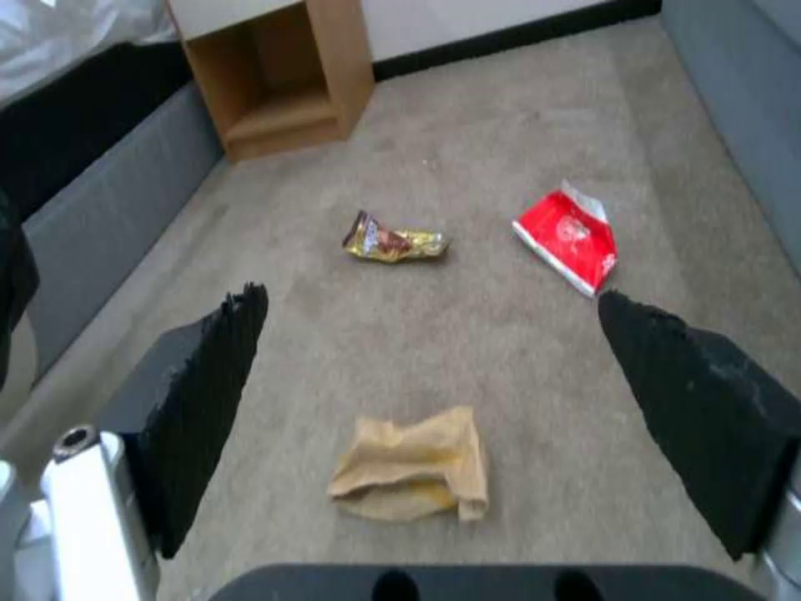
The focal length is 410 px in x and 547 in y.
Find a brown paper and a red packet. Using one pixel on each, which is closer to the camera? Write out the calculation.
Brown paper: pixel (399, 474), depth ≈ 41.5 cm
Red packet: pixel (566, 228), depth ≈ 60.6 cm
Comparison: 41.5 < 60.6
Closer to the camera: brown paper
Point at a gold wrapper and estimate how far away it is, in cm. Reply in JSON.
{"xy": [368, 240], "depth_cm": 75.6}
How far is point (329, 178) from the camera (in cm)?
100.6
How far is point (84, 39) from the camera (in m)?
0.865
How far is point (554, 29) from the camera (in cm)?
117.2
